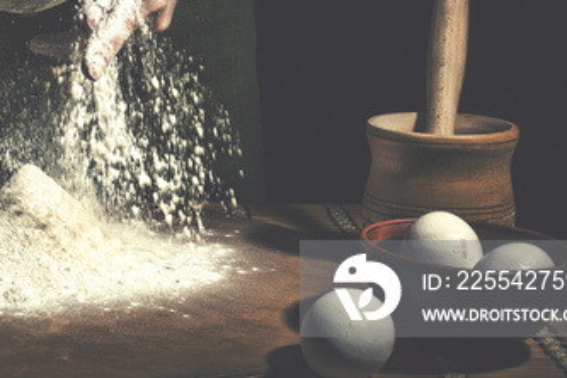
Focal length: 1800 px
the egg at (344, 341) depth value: 96.8 centimeters
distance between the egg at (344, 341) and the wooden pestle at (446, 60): 32.8 centimeters
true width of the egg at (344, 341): 5.0 centimeters
